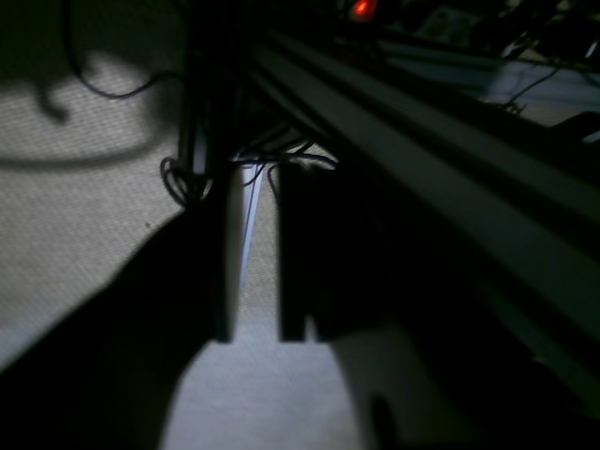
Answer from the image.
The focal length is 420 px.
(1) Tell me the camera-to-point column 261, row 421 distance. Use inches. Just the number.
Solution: 32.9
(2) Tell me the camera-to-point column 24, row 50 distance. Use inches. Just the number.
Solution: 20.5
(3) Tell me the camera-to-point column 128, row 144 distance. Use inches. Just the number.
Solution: 24.1
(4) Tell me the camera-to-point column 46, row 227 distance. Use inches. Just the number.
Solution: 25.2
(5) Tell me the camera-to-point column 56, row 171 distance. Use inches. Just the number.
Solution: 23.8
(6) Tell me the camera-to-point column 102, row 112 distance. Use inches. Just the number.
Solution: 22.9
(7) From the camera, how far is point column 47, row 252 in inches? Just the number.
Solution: 26.0
